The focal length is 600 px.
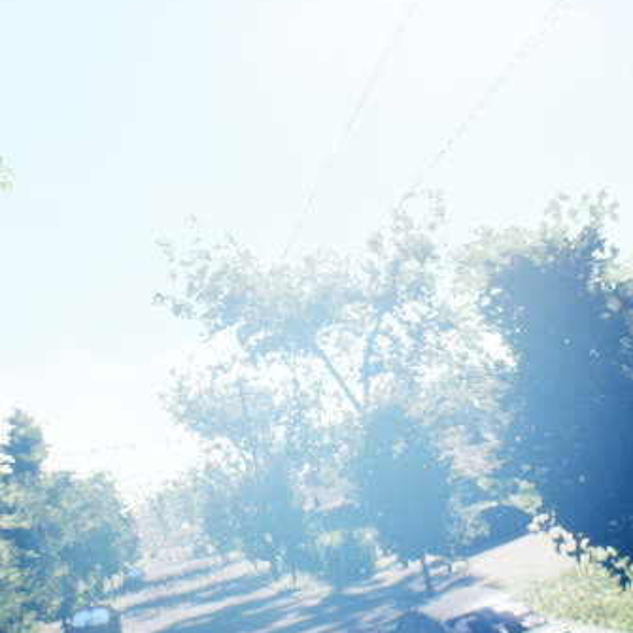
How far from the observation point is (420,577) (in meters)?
24.5

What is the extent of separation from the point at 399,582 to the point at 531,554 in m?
5.42

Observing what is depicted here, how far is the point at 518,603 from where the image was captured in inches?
390

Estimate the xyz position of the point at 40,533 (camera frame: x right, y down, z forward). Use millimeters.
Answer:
(-9715, 7679, 20272)

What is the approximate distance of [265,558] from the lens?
54.6 meters

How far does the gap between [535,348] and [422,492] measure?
7.48 m

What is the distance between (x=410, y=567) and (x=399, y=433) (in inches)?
578

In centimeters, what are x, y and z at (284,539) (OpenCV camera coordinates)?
(-181, 1198, 3176)

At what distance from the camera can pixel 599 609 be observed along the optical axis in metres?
14.4

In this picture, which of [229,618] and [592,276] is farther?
[229,618]

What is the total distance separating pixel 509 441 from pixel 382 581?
793 inches

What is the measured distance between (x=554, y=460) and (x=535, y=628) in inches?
113

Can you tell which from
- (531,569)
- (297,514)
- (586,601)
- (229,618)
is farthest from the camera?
(297,514)

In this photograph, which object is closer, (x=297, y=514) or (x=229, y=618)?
(x=229, y=618)

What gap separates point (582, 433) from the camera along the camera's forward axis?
885 cm

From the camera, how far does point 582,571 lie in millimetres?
18207

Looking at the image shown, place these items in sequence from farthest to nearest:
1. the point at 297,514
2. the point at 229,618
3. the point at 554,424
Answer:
the point at 297,514, the point at 229,618, the point at 554,424

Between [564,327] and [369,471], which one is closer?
[564,327]

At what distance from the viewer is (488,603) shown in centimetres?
992

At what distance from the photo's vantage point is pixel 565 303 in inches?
338

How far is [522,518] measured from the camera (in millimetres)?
27715

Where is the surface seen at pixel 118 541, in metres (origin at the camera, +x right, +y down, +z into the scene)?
(-14.91, 16.91, 43.57)

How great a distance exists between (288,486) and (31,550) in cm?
1520
